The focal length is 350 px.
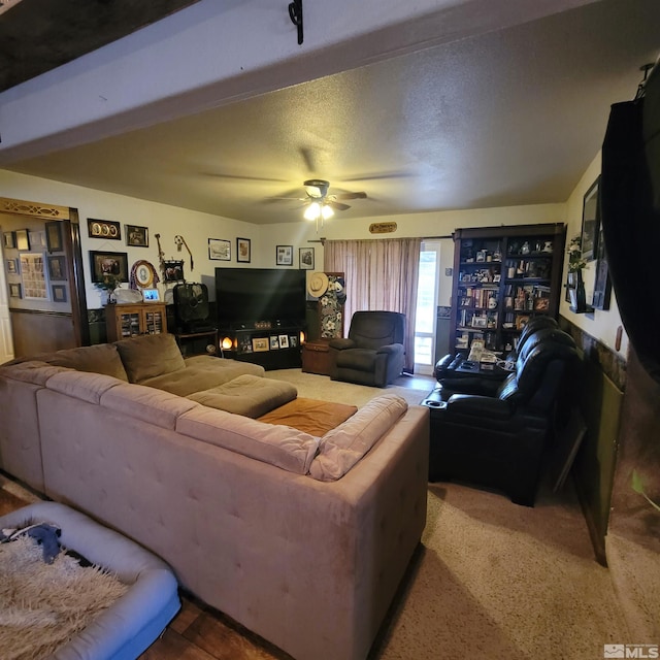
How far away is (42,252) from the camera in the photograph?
176 inches

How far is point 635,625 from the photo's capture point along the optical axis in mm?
1438

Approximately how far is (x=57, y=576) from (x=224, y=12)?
2.35 meters

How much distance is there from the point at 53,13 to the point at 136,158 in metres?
1.72

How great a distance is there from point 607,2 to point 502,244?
3380 mm

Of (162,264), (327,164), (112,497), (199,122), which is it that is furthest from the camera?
(162,264)

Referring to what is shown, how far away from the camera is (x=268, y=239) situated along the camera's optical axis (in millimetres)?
6270

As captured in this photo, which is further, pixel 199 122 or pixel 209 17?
pixel 199 122

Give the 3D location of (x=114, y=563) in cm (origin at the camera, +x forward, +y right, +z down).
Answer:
(157, -97, 106)

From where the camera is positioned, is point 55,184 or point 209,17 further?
point 55,184

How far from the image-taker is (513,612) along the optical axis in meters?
1.54

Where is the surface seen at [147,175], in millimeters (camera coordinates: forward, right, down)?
(3260, -1707, -1446)

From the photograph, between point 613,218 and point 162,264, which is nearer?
point 613,218

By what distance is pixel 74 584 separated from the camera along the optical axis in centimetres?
154

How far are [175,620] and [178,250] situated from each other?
4405 mm

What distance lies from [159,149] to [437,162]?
2.14m

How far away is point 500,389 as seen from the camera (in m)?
2.96

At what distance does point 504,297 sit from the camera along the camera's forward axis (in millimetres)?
4422

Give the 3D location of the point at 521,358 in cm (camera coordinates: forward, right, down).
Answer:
(282, 155, 23)

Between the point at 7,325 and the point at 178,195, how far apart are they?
11.2ft

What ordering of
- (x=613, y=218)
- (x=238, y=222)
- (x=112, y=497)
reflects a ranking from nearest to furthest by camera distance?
(x=613, y=218) < (x=112, y=497) < (x=238, y=222)

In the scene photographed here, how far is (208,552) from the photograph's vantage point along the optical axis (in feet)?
4.60

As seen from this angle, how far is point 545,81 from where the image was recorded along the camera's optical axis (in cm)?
166
